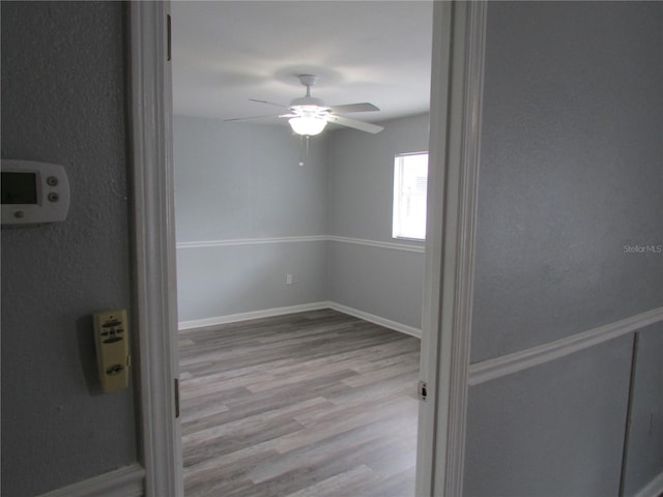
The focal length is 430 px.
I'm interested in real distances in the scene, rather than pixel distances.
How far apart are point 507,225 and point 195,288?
433 centimetres

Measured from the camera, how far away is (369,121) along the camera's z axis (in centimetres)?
496

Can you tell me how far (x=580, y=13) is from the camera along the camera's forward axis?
1.42 m

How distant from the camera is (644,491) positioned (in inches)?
85.0

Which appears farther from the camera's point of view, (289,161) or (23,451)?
(289,161)

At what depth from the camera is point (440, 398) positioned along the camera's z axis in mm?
1212

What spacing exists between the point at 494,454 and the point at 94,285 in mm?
1275

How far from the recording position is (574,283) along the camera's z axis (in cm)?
156

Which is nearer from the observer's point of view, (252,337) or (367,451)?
(367,451)

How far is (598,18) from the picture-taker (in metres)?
1.49

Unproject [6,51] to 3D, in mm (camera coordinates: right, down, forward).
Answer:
(-450, -273, 596)

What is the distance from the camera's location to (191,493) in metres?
2.20

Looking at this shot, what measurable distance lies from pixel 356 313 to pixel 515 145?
14.8ft

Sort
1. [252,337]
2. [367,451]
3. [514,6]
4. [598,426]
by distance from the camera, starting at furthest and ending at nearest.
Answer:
[252,337], [367,451], [598,426], [514,6]

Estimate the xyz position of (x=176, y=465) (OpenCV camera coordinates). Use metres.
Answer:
(-0.29, 0.41, 0.81)

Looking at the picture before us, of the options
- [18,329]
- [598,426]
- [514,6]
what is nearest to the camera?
[18,329]

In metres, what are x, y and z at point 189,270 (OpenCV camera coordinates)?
(-1.64, 0.26, 4.94)

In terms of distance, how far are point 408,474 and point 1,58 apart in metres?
2.54

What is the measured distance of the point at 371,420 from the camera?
2979mm

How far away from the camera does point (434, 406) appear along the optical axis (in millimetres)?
1229

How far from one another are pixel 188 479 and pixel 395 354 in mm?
2421

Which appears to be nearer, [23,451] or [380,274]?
[23,451]

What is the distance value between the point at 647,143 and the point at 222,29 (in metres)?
2.14
